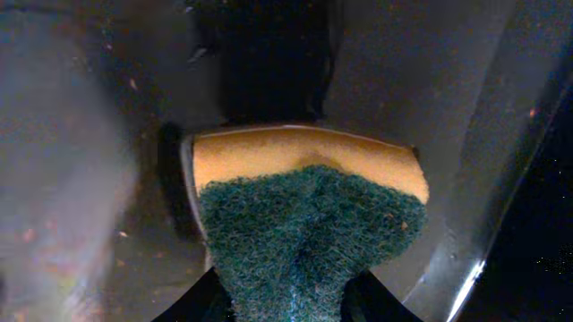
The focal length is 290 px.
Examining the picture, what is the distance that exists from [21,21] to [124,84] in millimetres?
23

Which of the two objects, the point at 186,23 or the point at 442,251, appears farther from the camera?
the point at 442,251

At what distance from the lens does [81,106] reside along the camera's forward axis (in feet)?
0.23

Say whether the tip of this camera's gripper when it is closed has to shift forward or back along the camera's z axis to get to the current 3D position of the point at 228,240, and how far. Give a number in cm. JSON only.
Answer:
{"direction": "back", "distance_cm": 2.8}

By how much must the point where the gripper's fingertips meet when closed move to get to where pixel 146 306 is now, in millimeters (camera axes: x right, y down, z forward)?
(-46, 14, 0)

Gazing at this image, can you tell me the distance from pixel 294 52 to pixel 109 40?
4.3 cm

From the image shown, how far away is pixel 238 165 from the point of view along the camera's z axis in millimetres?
65

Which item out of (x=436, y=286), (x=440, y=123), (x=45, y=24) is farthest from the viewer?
(x=436, y=286)

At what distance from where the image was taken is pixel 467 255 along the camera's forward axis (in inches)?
4.21

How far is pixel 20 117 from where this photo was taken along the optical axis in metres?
0.07

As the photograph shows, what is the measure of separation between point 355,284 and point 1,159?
0.09 metres

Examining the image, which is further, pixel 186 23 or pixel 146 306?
pixel 146 306

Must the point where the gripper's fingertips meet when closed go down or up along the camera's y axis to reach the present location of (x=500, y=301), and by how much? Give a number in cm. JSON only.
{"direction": "down", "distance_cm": 2.4}

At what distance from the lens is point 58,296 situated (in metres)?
0.09

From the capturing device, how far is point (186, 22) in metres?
0.07

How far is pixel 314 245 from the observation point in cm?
7.2

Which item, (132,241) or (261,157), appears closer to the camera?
(261,157)

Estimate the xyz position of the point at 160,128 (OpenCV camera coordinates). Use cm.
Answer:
(-3.3, -0.9, 7.5)

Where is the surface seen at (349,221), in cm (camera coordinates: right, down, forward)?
(1.4, 1.4, 6.8)

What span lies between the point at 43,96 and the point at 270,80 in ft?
0.18

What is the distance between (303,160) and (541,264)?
11.5 centimetres

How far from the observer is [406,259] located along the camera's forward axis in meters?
0.10

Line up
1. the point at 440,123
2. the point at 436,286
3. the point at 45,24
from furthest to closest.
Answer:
the point at 436,286, the point at 440,123, the point at 45,24

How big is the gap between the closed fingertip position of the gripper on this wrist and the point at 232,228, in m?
0.04

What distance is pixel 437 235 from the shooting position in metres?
0.10

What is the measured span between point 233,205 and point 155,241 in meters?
0.04

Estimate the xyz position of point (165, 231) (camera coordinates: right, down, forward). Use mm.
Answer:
(-37, 21, 87)
